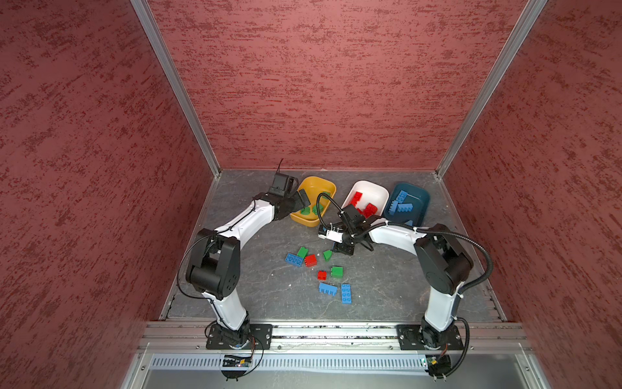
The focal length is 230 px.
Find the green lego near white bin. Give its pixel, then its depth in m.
(316, 208), 0.826 m
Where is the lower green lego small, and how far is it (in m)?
(327, 255), 0.916 m
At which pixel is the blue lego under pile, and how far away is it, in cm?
(296, 261), 91.0 cm
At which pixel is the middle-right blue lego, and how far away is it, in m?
(402, 195), 1.111 m
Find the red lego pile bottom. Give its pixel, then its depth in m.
(311, 261), 0.918 m
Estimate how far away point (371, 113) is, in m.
1.004
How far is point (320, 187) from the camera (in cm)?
113.1
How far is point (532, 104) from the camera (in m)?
0.734
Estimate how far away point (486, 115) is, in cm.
94.3
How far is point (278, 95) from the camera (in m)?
0.942
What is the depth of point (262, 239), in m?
0.993
